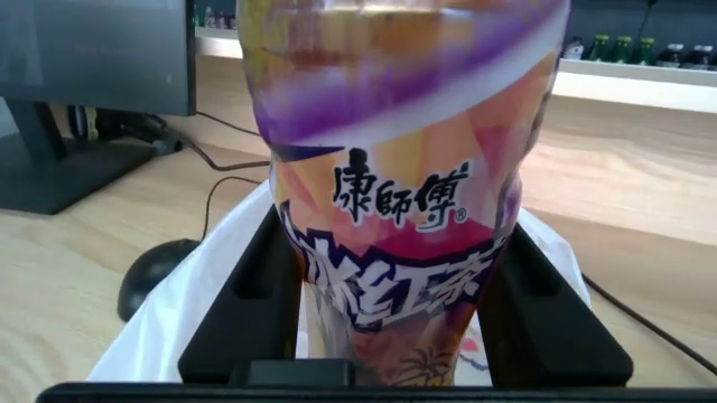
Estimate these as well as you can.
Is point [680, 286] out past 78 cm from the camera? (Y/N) N
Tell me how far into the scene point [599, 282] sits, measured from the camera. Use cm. 33
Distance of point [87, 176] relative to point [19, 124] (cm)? 12
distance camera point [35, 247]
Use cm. 34
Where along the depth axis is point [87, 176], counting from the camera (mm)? 448
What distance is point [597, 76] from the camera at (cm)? 31
